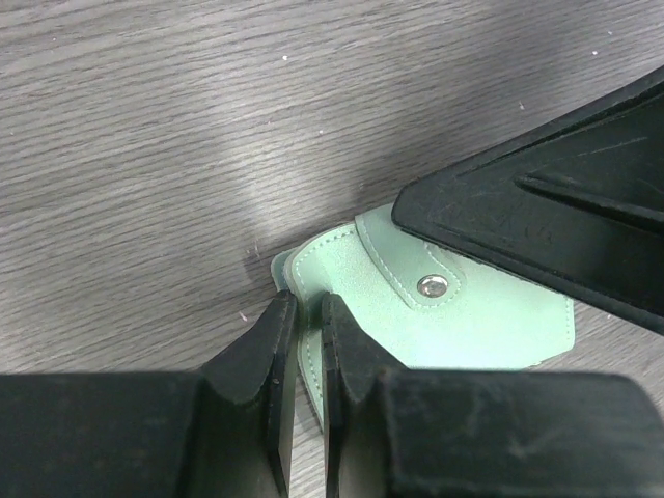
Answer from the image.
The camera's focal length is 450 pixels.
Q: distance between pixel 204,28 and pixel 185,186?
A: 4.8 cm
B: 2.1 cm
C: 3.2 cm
A
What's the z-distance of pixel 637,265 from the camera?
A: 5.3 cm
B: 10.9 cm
B
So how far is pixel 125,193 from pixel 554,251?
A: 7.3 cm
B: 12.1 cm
B
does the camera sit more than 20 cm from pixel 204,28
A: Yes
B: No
B
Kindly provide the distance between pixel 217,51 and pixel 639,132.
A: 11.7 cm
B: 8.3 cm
A
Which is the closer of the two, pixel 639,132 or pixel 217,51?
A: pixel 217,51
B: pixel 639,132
B
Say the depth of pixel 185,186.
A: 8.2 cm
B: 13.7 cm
B
